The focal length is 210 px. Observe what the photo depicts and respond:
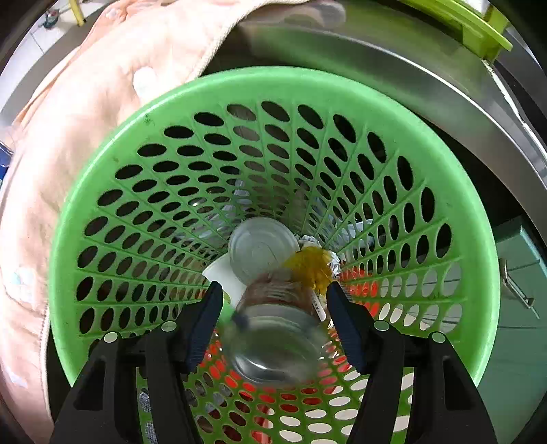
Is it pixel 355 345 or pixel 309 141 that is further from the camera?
pixel 309 141

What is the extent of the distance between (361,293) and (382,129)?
161 millimetres

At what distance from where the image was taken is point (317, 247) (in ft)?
0.826

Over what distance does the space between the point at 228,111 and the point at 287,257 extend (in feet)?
0.567

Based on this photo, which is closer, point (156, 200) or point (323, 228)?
point (156, 200)

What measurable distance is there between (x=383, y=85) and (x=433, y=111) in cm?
3.2

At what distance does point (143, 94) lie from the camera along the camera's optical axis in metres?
0.103

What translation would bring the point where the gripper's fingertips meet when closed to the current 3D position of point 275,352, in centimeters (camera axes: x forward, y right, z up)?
(-2.1, 0.1, -3.3)

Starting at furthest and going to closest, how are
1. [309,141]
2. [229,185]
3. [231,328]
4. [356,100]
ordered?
[229,185], [309,141], [231,328], [356,100]

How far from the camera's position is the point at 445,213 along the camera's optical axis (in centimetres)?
8.7

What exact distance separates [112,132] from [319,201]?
0.187 meters

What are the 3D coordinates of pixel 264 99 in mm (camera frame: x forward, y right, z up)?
(113, -5, 83)

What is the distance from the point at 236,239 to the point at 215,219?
37 mm

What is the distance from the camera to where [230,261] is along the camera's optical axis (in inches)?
9.86

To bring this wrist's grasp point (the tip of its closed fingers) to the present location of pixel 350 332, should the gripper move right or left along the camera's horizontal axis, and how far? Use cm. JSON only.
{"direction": "right", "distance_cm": 3.2}

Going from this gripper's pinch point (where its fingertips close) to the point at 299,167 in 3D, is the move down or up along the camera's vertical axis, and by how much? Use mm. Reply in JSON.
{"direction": "up", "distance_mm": 91}

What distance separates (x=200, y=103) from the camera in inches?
4.37

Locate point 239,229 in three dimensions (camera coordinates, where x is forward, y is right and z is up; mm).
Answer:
(251, -40, 4)

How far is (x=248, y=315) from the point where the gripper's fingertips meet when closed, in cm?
2.4

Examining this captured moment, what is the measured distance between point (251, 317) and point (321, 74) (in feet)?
0.480

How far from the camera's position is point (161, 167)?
0.137 m

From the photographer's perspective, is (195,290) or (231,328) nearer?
(231,328)

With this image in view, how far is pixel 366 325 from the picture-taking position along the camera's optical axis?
0.076 m

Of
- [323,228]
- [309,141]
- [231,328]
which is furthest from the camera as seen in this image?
[323,228]

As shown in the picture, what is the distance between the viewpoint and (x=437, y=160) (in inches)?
3.14

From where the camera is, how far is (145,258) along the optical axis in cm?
16.6

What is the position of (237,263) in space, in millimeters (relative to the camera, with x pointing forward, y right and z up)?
(246, -42, -37)
